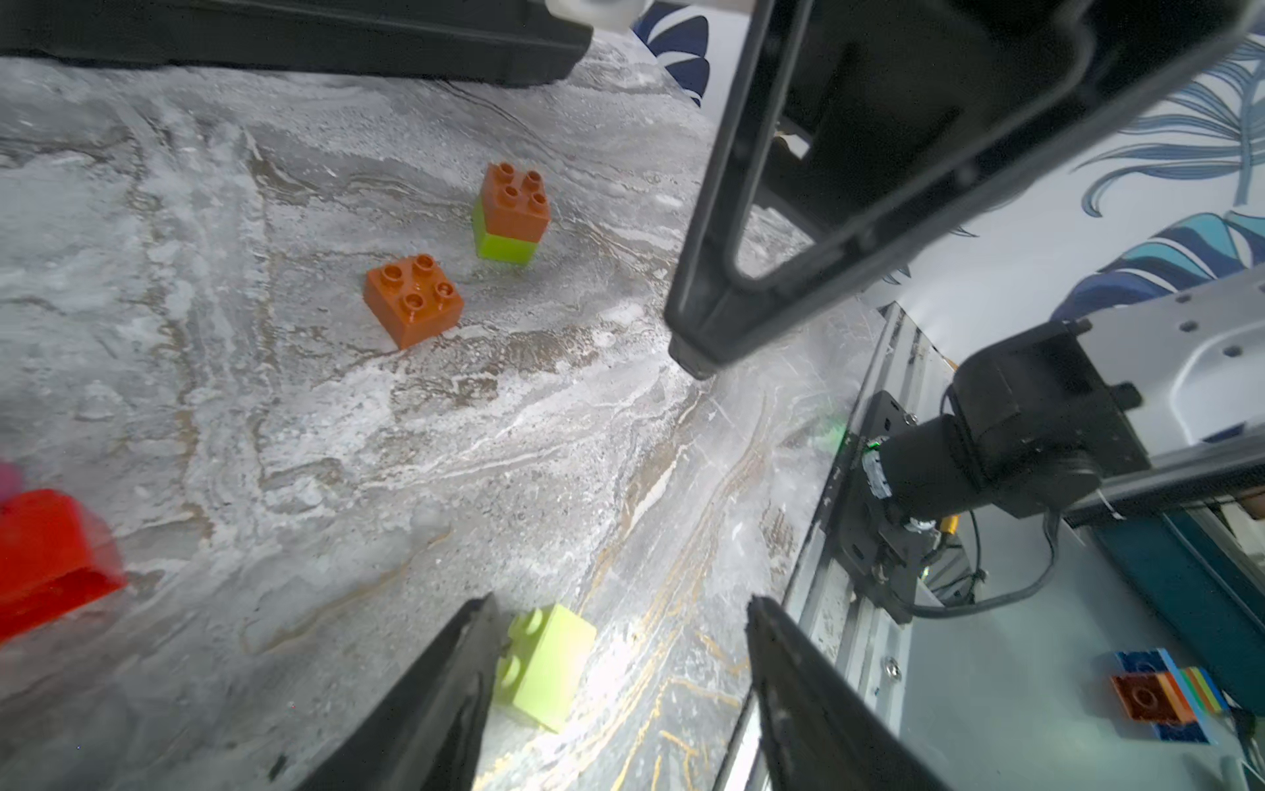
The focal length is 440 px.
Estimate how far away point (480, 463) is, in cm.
20.0
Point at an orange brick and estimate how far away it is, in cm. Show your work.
Location: (415, 300)
Opposite edges: (380, 321), (443, 275)
Apparent size = sqrt((443 - 380)^2 + (321 - 275)^2) = 78 px
Physical size ≈ 3.4 cm
Distance = focal length * physical size / apparent size = 440 * 3.4 / 78 = 19.2 cm
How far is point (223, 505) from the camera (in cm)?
14.9
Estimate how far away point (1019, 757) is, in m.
0.288
